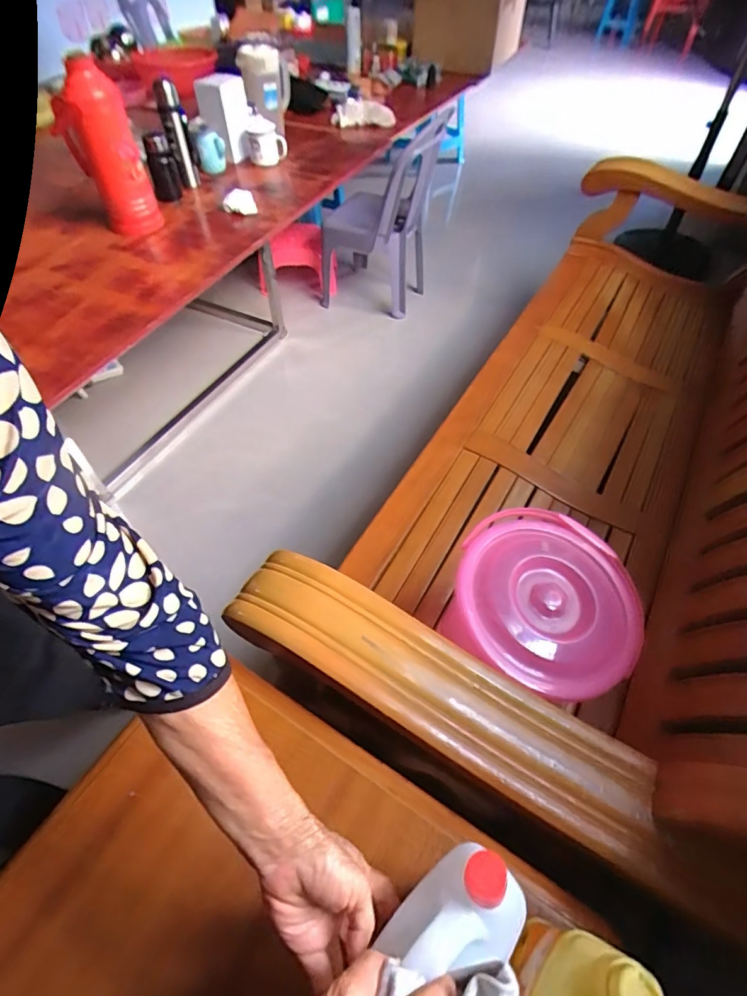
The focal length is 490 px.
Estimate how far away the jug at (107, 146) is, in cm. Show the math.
Edges: (71, 55), (134, 237)
Real span ≈ 46.7 cm
Apparent span = √((134 − 71)² + (237 − 55)²) = 193 px
Depth = focal length × real span / apparent span = 490 × 46.7 / 193 = 118.6 cm
